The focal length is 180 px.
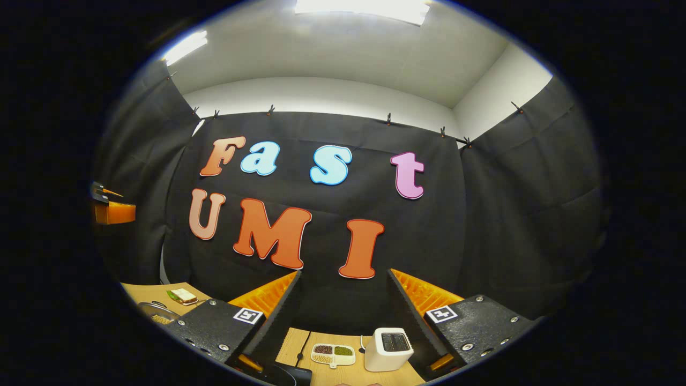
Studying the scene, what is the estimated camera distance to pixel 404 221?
61.0 cm

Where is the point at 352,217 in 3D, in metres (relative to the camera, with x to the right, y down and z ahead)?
(0.032, 0.082, 0.611)

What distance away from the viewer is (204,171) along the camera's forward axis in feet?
2.22

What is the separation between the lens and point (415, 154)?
27.66 inches

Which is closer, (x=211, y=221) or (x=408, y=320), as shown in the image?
(x=408, y=320)

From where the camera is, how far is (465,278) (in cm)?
50.8

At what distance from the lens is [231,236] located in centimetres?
58.0

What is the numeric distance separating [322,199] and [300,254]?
9.62 inches

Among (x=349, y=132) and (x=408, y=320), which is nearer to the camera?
(x=408, y=320)

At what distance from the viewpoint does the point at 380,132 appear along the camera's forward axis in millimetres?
756

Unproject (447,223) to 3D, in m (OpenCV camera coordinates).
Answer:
(0.424, 0.124, 0.605)

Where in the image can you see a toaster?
[388, 348]

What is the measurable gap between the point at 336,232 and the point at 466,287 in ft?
2.05

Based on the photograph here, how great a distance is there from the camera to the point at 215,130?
0.78 meters

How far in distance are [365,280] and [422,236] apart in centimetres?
28.4

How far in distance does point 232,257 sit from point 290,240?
28.8cm

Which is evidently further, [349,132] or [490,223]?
[349,132]

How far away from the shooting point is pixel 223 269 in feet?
1.78
